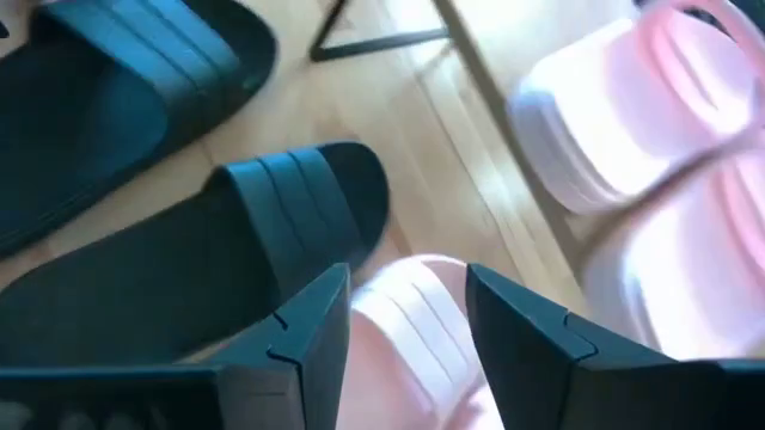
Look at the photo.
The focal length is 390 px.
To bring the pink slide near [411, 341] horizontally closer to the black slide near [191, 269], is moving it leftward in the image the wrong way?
no
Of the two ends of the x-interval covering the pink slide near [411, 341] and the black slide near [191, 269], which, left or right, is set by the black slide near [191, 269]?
left
